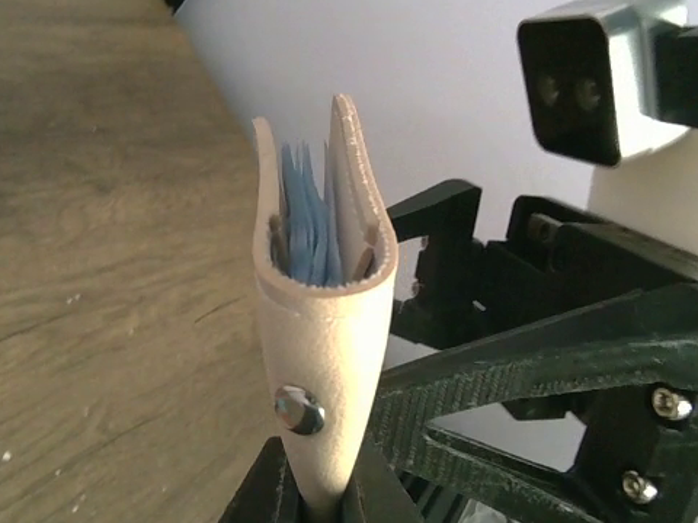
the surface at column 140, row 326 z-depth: 483 mm.
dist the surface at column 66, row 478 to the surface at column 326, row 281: 389 mm.
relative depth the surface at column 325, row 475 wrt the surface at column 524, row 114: -564 mm.
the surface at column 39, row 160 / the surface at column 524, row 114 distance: 494 mm.
